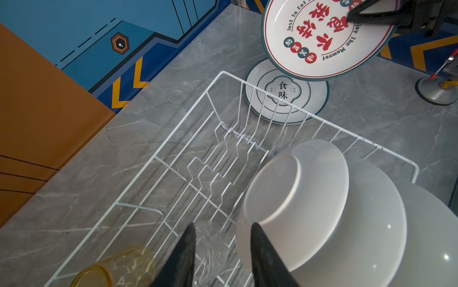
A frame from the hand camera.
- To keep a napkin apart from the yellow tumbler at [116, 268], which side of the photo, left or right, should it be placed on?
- Right.
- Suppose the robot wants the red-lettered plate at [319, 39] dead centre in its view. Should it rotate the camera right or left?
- Right.
